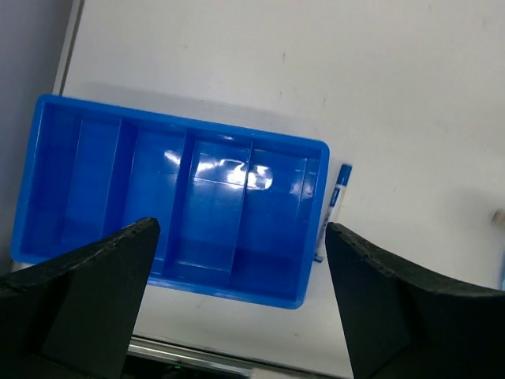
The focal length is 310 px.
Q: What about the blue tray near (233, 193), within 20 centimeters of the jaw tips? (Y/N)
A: N
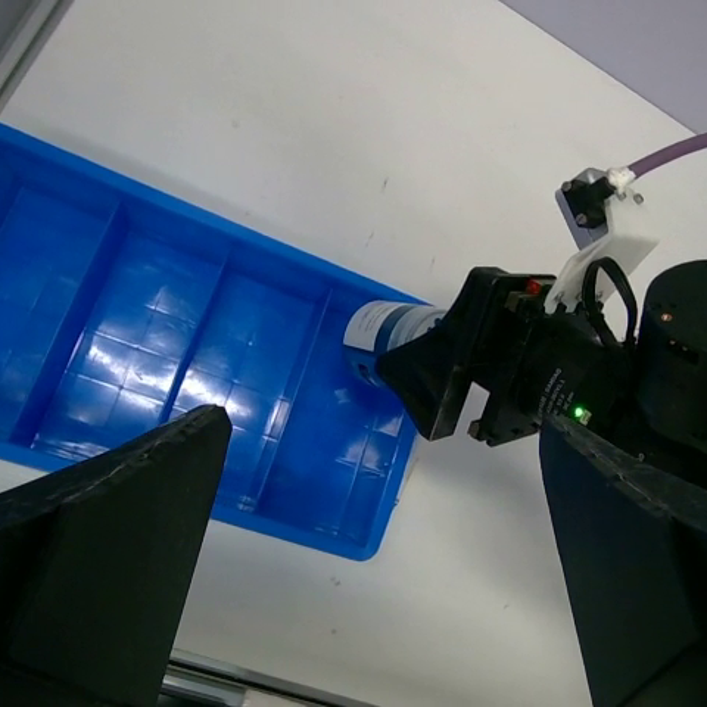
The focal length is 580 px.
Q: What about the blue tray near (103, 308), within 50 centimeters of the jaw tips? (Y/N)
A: Y
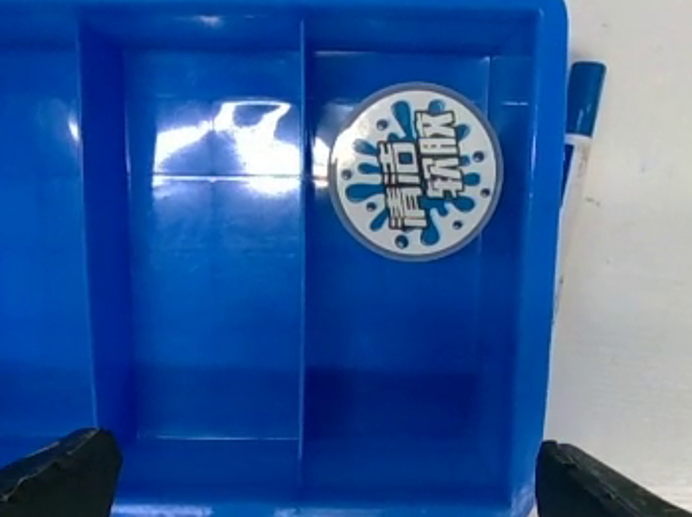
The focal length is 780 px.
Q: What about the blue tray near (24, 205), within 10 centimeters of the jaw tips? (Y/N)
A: N
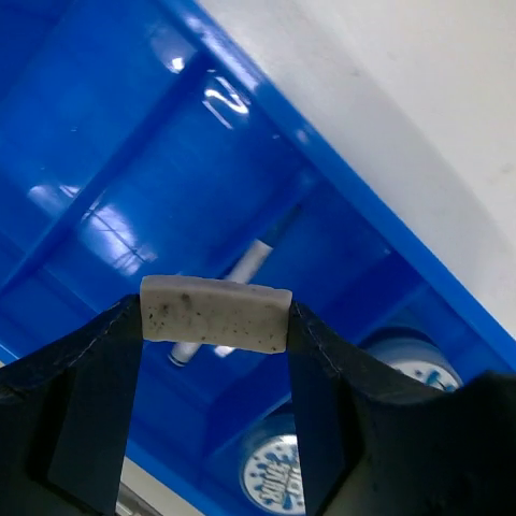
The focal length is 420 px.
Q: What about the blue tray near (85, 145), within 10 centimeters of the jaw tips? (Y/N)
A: N
